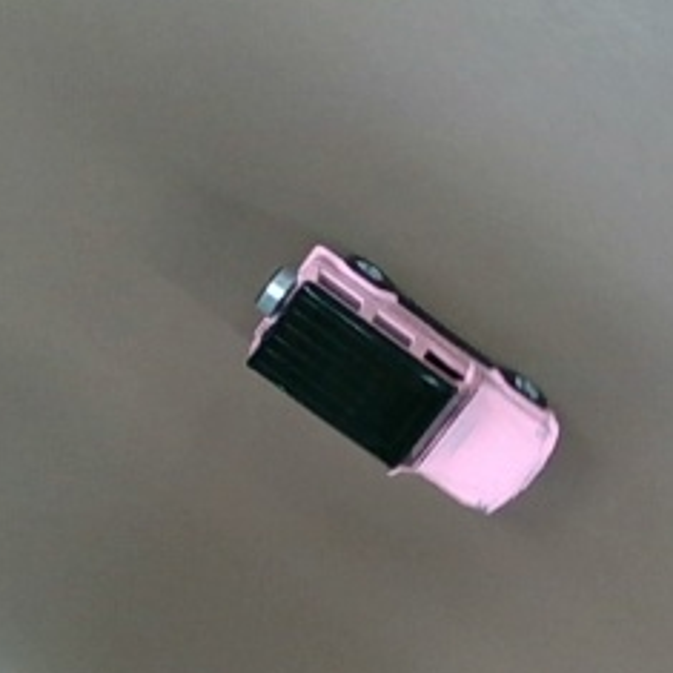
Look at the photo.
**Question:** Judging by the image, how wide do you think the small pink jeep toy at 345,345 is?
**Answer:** roughly 2.2 in

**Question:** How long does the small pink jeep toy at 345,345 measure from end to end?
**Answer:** roughly 5.0 in

